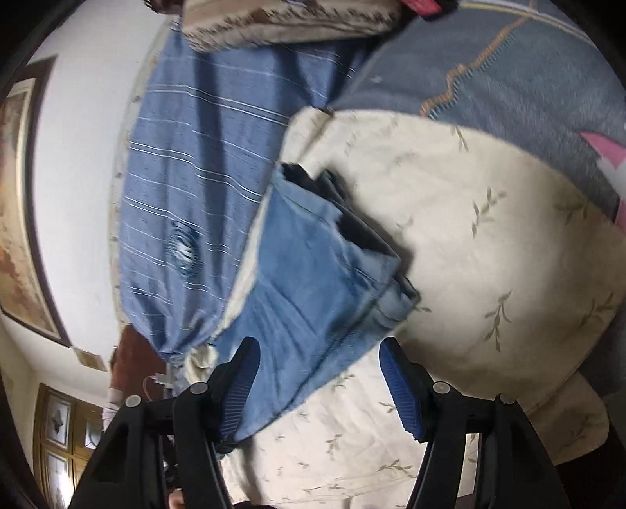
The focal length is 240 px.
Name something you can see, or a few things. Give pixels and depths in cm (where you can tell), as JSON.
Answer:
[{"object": "grey-blue blanket", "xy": [527, 78]}, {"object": "jeans", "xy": [310, 274], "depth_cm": 18.1}]

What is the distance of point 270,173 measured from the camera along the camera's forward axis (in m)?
0.40

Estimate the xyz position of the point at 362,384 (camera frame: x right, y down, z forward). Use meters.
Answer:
(0.028, 0.069, 0.140)

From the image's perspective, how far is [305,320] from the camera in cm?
18.3

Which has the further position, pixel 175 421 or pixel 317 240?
pixel 317 240

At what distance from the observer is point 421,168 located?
0.12 m

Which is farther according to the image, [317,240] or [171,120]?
[171,120]

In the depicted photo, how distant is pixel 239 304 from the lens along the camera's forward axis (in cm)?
45.0

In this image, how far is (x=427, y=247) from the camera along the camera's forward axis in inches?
4.50

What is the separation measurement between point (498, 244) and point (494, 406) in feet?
0.21

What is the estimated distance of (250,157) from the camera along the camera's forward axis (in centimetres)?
39.0

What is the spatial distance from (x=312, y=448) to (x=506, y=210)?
8.46 inches

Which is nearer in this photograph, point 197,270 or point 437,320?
point 437,320

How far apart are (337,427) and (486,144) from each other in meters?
0.20

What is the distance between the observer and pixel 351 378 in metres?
0.15

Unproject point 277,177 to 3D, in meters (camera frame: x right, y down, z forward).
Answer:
(-0.034, -0.080, 0.183)

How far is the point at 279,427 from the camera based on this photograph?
21.9 centimetres

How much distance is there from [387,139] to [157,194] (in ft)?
1.82
